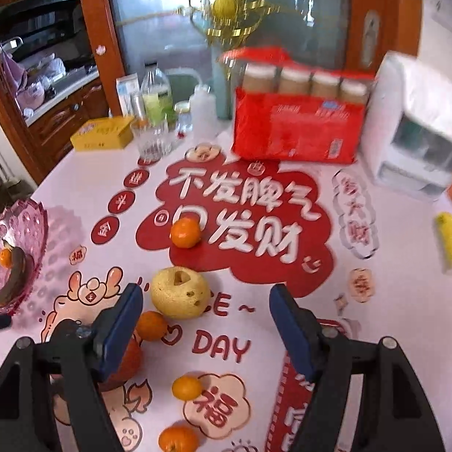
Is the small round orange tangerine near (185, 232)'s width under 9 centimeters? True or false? true
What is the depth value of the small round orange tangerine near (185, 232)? The camera is 31.6 centimeters from the small round orange tangerine near (185, 232).
